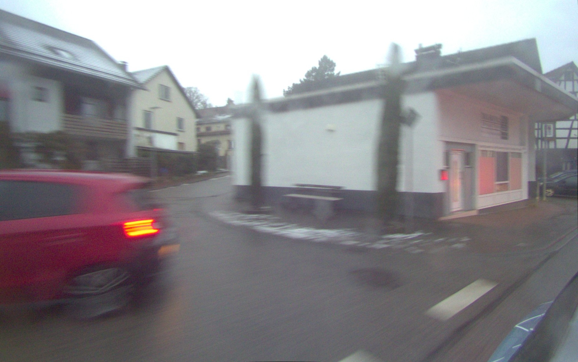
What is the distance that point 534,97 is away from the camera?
442 inches

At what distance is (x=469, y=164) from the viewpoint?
11.0 meters

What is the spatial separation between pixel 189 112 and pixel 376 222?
30101mm

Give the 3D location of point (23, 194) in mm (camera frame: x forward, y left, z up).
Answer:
(3089, 2709, -171)

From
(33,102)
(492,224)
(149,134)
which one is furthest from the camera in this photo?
(149,134)

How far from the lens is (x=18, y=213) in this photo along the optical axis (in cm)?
292

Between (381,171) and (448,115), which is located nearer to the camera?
(381,171)

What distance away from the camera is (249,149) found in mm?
9710

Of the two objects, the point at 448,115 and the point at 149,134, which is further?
the point at 149,134

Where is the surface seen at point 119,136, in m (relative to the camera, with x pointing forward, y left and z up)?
(19.21, 10.66, 2.51)

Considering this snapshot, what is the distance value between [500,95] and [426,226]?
6393 mm

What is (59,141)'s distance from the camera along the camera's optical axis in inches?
540

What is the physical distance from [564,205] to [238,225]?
16.5m

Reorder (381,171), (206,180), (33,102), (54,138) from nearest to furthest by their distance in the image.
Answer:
1. (381,171)
2. (54,138)
3. (33,102)
4. (206,180)

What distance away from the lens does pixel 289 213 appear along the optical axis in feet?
31.3

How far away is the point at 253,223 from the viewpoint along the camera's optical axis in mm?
8067

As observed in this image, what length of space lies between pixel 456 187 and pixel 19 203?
11.4 meters

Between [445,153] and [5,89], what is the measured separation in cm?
1939

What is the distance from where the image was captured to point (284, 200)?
12.1 meters

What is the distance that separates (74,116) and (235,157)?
35.0 feet

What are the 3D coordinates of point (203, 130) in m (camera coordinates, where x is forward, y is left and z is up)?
(48.14, 13.05, 7.31)

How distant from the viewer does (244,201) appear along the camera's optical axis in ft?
39.8
